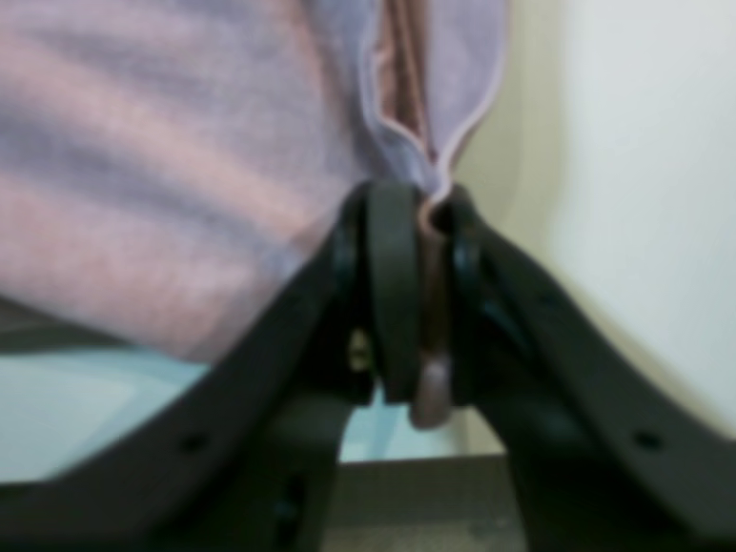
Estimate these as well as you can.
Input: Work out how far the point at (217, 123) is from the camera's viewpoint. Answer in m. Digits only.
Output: 0.115
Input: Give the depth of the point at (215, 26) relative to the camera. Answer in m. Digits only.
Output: 0.111
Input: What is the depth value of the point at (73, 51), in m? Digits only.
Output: 0.115
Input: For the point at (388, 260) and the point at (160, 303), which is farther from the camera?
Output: point at (160, 303)
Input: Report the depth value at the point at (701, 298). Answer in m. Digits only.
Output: 0.117
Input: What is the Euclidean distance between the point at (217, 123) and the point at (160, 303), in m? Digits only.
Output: 0.040
